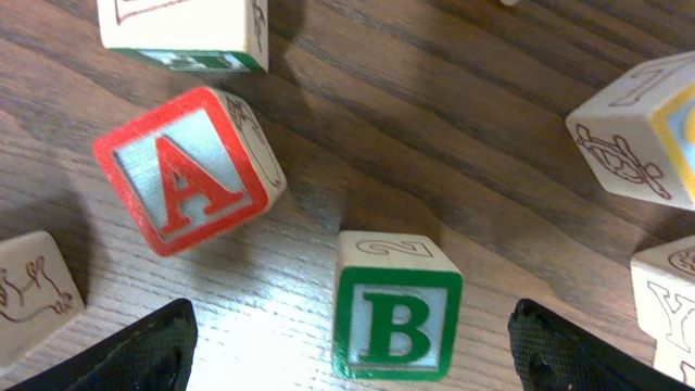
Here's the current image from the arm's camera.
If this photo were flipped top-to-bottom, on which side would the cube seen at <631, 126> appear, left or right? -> right
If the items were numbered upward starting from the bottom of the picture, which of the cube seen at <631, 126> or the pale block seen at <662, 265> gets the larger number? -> the cube
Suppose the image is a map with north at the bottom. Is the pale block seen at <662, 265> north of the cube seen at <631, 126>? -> yes
